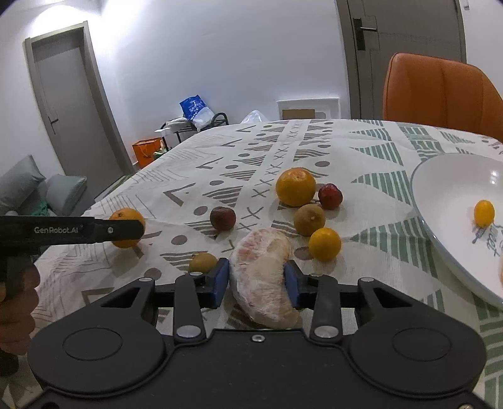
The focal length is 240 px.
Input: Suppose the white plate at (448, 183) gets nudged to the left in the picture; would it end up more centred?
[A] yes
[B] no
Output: A
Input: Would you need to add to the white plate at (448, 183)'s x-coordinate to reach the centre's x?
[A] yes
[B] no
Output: B
